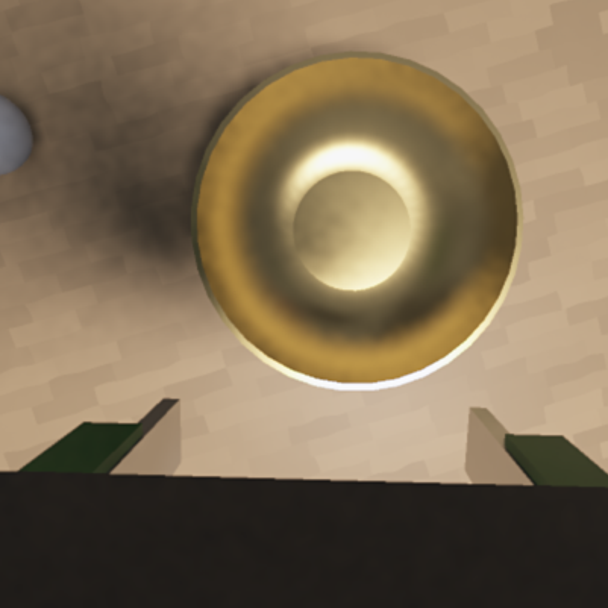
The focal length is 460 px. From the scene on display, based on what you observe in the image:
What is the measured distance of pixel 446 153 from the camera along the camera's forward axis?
248 mm

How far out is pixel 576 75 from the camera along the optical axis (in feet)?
0.856

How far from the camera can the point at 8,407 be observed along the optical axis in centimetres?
28.6

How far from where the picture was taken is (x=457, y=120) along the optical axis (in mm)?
233

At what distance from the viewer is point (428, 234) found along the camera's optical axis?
0.879 ft

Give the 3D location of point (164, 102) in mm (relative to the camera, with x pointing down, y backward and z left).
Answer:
(-114, -264, 78)

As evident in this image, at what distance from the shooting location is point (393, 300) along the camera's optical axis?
0.890 ft

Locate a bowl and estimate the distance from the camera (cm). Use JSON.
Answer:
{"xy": [357, 220], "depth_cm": 26.8}

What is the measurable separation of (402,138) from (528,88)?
8.5 cm

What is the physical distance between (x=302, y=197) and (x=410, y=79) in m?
0.084

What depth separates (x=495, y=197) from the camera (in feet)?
0.781

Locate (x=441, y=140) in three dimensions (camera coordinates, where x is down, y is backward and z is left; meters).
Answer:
(-0.090, -0.245, -0.076)

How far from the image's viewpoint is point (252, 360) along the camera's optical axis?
283 millimetres
